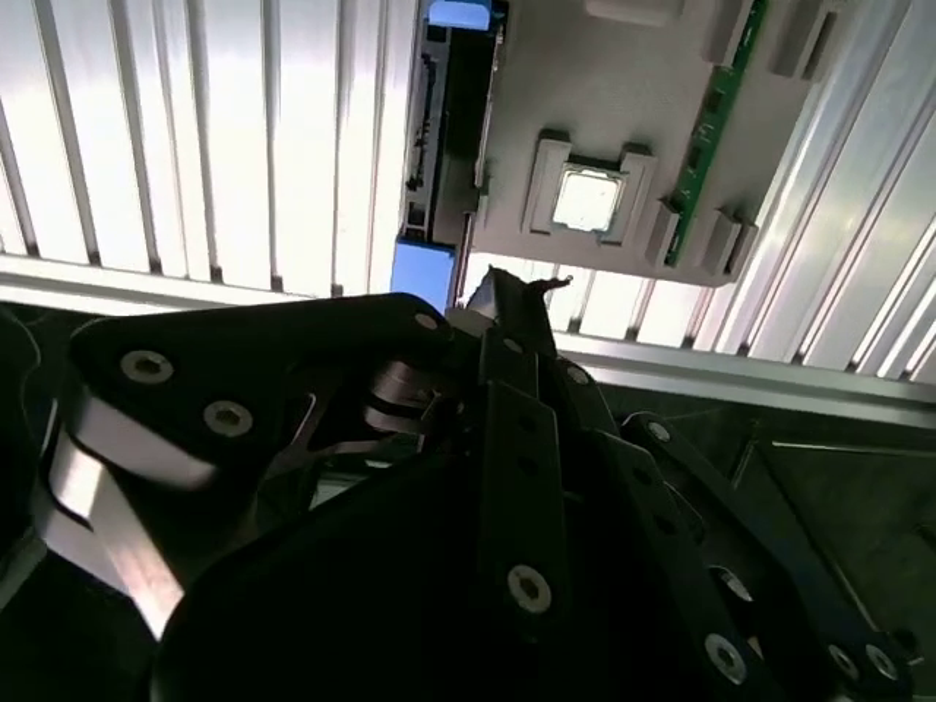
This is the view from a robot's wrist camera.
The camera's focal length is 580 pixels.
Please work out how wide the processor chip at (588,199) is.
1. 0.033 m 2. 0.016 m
1. 0.033 m
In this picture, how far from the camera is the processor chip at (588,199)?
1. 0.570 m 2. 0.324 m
2. 0.324 m
